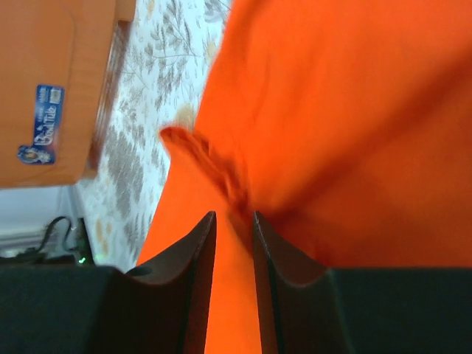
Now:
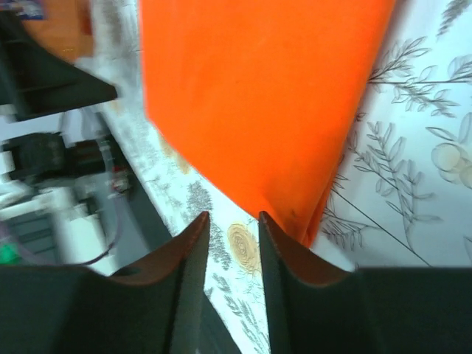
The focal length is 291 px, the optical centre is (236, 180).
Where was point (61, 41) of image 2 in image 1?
[65, 176]
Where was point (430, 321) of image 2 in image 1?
on the gripper
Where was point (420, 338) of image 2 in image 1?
on the gripper
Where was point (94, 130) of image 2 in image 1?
[72, 224]
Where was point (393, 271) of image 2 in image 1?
on the gripper
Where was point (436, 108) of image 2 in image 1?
out of view
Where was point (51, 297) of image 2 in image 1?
on the gripper
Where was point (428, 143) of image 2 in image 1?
out of view
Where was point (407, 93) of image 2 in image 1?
out of view
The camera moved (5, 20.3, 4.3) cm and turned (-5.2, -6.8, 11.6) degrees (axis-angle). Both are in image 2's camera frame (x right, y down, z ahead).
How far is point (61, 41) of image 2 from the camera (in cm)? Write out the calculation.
Same point in image 1: (65, 176)
Lens distortion: small
Without the rotation = (65, 176) rotated by (5.2, 6.8, -11.6) degrees = (108, 180)
Parallax in y = 180 − 41 = 139 px
Pixels from centre = 180 − 180 = 0 px
Depth = (focal length × move down − pixels from centre × move ahead) ÷ parallax = (291 × 20.3 − 0 × 4.3) ÷ 139 = (5907.3 − 0) ÷ 139 = 5907.3 ÷ 139 = 42.5 cm
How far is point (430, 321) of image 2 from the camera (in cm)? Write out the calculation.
Same point in image 1: it moves with the camera, so can't triangulate
Estimated depth ≈ 3.0 cm
